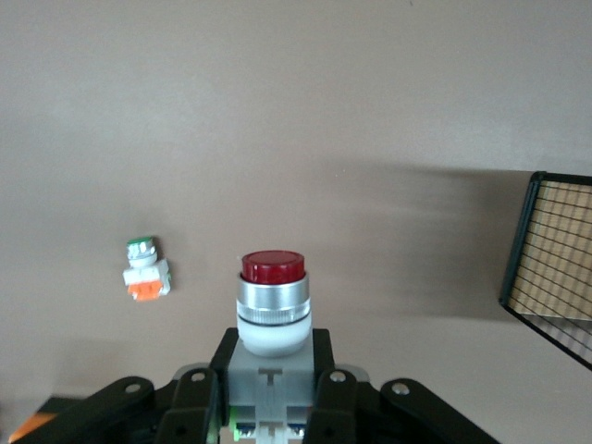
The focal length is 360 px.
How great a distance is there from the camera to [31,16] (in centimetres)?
34.0

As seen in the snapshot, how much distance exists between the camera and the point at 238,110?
364 mm

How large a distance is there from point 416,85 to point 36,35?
0.376 meters

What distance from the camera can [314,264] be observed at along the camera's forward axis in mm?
403

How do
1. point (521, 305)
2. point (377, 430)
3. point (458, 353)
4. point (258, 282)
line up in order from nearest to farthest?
1. point (377, 430)
2. point (258, 282)
3. point (521, 305)
4. point (458, 353)

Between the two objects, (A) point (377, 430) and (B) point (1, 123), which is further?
(B) point (1, 123)

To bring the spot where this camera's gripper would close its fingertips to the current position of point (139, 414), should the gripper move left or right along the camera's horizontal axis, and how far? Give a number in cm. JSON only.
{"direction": "left", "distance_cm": 3.7}

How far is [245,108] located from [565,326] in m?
0.416

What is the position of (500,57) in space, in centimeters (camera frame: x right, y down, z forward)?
(20.5, -17.1, 36.0)

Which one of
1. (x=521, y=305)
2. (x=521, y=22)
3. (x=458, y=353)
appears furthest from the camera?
(x=458, y=353)

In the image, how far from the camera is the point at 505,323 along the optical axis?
425 mm

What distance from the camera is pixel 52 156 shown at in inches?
14.51

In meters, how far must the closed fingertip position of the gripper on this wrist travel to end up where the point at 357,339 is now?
0.282

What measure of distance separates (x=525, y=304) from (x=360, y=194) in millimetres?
219

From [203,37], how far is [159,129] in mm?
101

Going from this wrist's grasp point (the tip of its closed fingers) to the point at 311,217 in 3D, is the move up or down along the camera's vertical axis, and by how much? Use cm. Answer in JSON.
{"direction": "up", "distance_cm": 7.1}

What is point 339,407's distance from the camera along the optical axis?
0.315ft

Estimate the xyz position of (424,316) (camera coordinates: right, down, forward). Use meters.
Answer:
(0.147, 0.107, 0.421)

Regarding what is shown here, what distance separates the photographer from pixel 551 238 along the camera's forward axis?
362mm

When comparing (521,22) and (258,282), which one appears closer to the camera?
(258,282)

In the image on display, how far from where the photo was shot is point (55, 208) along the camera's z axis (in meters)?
0.381

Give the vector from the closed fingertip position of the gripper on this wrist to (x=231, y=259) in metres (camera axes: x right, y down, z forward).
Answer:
(-0.064, -0.025, 0.235)

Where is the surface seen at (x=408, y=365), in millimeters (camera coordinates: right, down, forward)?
(133, 170, 434)

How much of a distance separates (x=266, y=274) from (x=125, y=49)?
0.332 m

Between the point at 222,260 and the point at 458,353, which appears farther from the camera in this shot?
the point at 458,353

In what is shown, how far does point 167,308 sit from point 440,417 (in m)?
0.368

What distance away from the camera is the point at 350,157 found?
378 millimetres
